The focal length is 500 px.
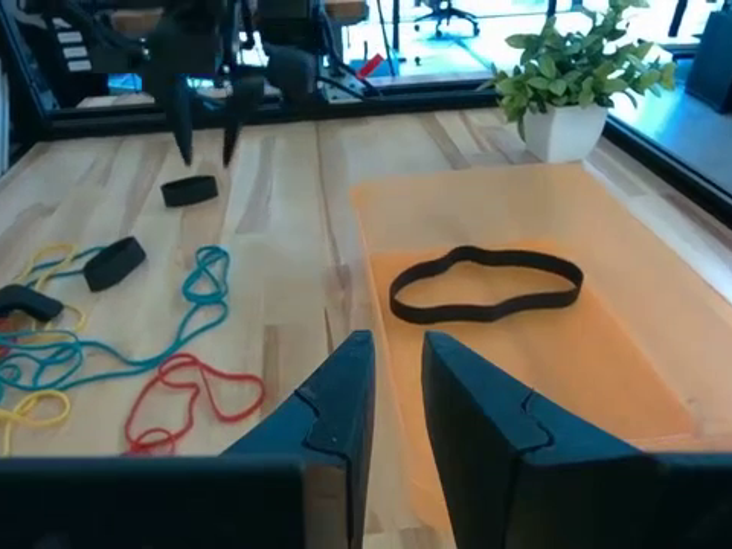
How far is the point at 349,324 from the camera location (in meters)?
0.355

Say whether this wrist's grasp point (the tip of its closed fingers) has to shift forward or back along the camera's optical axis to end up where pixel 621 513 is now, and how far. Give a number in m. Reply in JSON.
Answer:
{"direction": "back", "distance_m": 0.066}

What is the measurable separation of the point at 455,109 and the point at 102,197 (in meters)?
0.472

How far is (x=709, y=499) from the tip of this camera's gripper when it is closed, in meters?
0.075

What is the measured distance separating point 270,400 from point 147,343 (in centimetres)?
10.6

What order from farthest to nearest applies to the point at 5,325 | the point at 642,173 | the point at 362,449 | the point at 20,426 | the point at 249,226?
the point at 642,173 > the point at 249,226 > the point at 5,325 > the point at 20,426 > the point at 362,449

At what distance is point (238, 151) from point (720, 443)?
552 mm

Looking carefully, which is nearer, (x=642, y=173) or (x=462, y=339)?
(x=462, y=339)

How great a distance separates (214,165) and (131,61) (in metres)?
0.178

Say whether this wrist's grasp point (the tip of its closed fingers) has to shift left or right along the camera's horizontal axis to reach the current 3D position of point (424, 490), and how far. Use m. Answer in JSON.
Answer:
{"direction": "right", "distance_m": 0.020}

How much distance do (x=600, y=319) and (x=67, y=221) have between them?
48.3cm

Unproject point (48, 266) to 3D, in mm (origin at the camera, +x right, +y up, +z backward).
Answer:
(-273, 7, -420)

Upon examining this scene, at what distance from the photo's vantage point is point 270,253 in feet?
1.401

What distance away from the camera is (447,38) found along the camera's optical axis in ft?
13.022

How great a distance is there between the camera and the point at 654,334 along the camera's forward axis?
32.2cm

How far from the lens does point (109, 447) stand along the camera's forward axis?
0.908 ft

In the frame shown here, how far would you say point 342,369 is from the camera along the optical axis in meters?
0.085

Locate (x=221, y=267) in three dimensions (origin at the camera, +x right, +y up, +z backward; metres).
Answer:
(-0.120, 0.006, -0.413)

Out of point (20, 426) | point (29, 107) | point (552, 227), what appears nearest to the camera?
point (20, 426)

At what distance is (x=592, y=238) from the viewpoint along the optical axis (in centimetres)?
38.4

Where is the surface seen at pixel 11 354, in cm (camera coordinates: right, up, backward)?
(-24.0, -5.4, -33.1)

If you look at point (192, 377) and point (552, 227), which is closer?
point (192, 377)

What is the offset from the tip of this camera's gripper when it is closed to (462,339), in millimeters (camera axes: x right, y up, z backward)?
(56, -26, -228)

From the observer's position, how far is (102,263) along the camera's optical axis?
391 millimetres

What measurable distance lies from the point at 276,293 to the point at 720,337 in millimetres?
285

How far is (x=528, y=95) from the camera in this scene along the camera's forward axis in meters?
0.495
